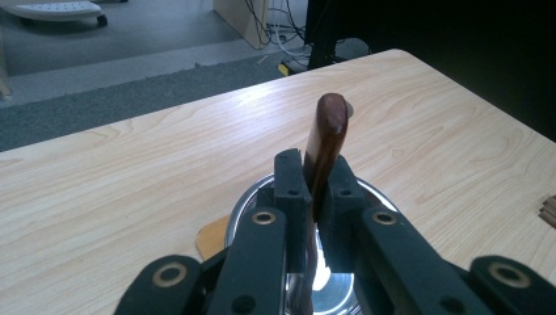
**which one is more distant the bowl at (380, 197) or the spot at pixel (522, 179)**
The spot at pixel (522, 179)

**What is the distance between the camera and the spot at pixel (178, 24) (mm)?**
1680 mm

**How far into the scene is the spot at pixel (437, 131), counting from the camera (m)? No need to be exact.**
0.38 m

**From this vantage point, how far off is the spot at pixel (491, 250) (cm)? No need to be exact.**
27 cm

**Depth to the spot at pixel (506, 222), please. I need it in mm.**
292 mm

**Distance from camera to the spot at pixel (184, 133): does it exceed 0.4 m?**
No

